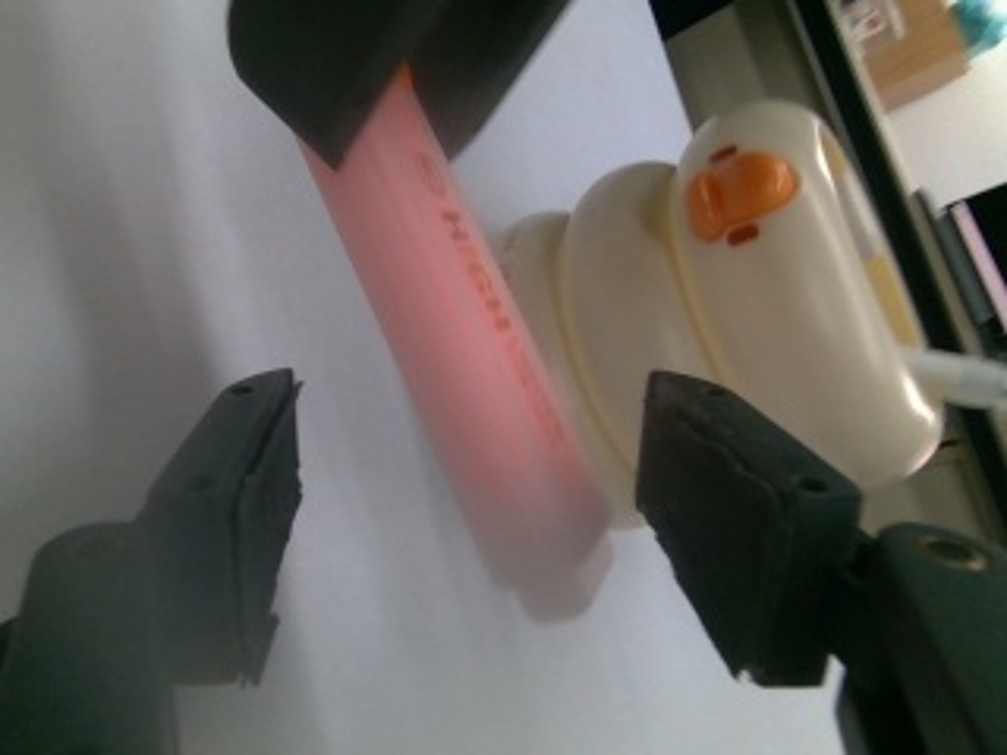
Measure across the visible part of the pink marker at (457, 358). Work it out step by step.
Real size ≈ 1.9 cm
Endpoints: (407, 381), (525, 328)
Apparent size = √((525 − 407)² + (381 − 328)²) = 129 px
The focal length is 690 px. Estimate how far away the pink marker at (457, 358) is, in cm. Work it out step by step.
Depth = focal length × real size / apparent size = 690 × 1.9 / 129 = 10.2 cm
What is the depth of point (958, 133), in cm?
186.2
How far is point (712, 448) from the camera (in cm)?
8.2
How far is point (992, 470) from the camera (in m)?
1.11
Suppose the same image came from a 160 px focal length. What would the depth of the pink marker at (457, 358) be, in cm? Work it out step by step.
Depth = focal length × real size / apparent size = 160 × 1.9 / 129 = 2.4 cm
